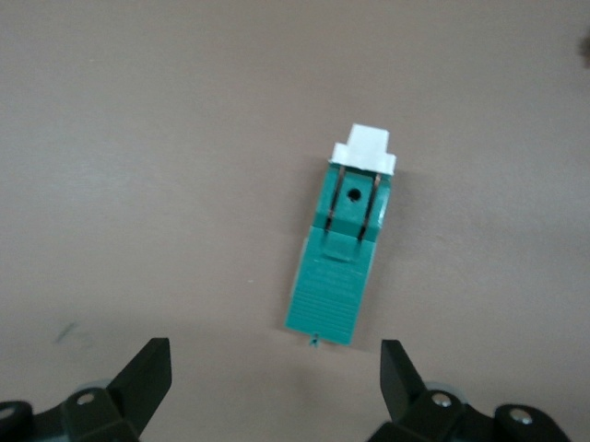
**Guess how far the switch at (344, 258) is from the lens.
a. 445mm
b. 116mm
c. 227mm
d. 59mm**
c

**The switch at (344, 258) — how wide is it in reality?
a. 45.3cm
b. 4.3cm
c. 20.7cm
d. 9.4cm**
b

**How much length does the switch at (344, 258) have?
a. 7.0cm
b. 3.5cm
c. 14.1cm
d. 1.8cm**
c

